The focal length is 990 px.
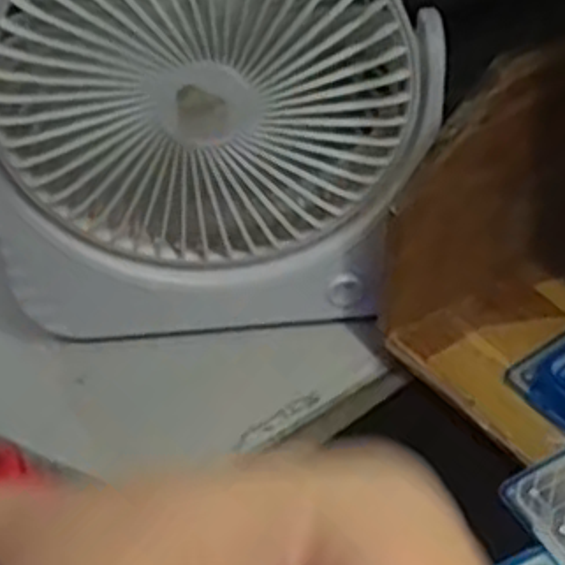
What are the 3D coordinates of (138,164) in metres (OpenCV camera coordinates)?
(-0.060, -0.049, 0.423)

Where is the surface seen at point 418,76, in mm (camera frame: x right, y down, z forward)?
(53, -80, 394)

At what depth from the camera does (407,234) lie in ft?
1.344

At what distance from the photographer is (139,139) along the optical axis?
41.6 centimetres

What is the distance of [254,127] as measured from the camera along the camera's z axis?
400mm

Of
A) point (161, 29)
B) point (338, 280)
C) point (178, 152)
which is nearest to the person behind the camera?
point (161, 29)

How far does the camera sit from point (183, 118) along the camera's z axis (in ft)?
1.304

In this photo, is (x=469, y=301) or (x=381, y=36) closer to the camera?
(x=381, y=36)

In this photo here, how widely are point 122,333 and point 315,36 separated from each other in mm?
174

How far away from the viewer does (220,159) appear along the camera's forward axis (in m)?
0.416

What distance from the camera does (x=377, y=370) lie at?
0.458 metres

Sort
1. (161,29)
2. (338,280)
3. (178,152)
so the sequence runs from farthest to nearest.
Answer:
(338,280) → (178,152) → (161,29)

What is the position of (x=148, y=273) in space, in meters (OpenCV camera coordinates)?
(-0.061, -0.004, 0.455)

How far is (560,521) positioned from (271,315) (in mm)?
188

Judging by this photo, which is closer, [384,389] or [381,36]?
[381,36]

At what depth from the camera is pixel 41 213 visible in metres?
0.430

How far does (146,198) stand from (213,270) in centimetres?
4.8

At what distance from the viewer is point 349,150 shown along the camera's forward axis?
42.9 cm

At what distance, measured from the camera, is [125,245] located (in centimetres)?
44.4

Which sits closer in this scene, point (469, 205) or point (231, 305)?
point (469, 205)

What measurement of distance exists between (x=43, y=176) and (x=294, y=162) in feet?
0.342

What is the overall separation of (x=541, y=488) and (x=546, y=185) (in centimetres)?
17.4

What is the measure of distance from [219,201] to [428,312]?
0.107m
